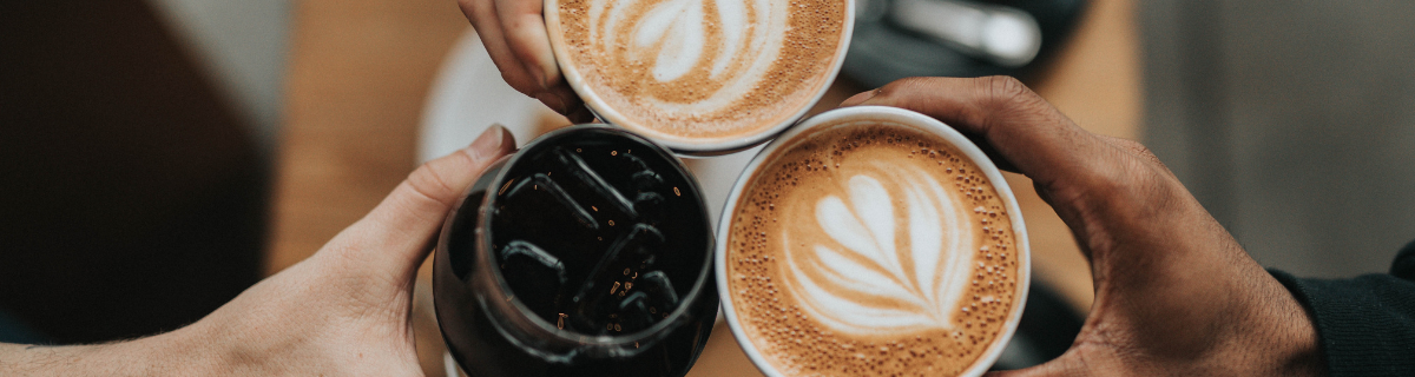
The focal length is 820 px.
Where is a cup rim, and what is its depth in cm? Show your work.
Location: (581, 336)
Opposite edges: (494, 178), (689, 313)
Span in pixels = √((689 - 494)² + (313 - 178)²) = 237 px
Actual span ≈ 7.0 cm
Distance = focal length · actual span / span in pixels = 820 · 7.0 / 237 = 24.2 cm
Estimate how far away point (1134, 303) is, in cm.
30.3
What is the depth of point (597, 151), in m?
0.27
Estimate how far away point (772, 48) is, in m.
0.31
